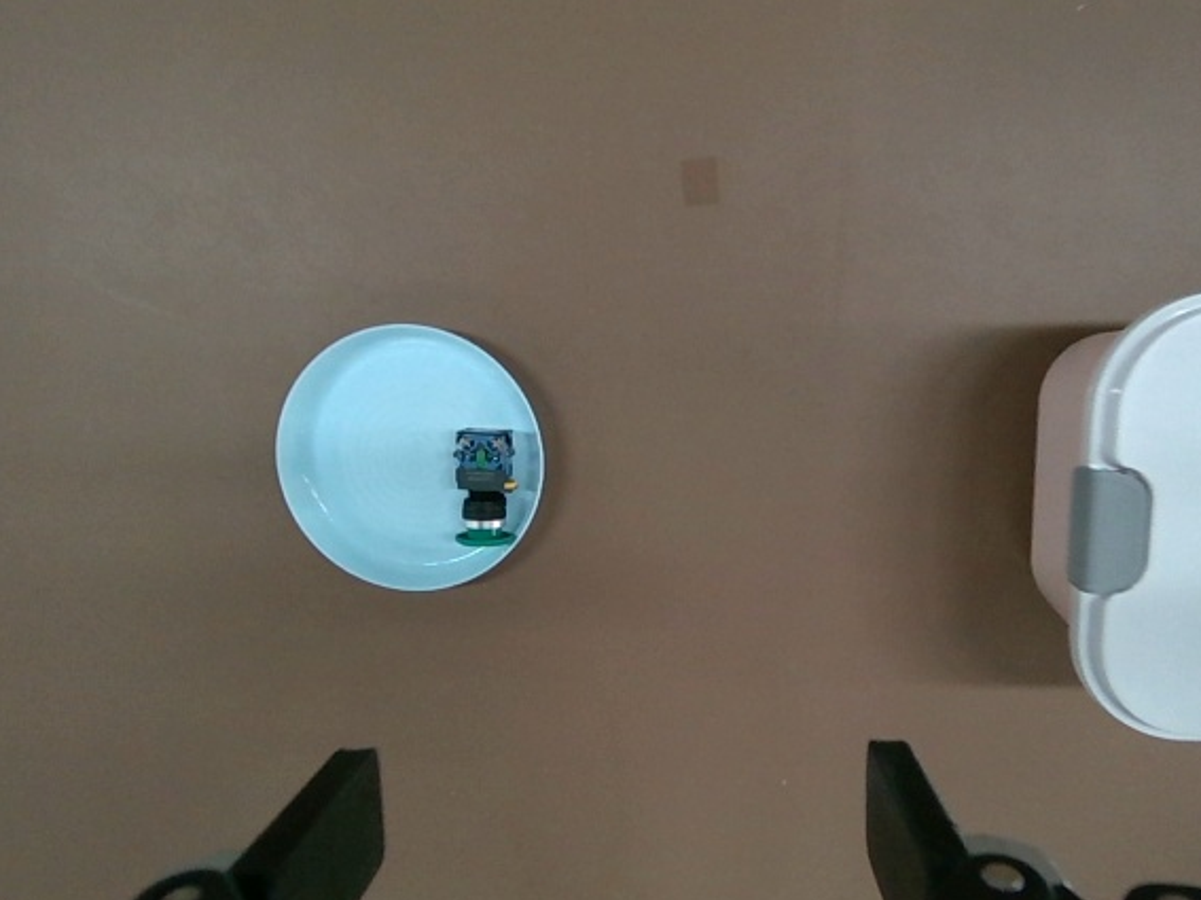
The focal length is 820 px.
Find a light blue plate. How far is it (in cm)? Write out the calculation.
Position in the image: (373, 411)
Edges: (409, 325), (409, 589)
Apparent size = 589 - 325 = 264 px
Physical size ≈ 18.4 cm
Depth = focal length · physical size / apparent size = 820 · 18.4 / 264 = 57.2 cm
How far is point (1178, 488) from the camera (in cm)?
40.8
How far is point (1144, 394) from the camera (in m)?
0.401
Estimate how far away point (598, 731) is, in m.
0.606
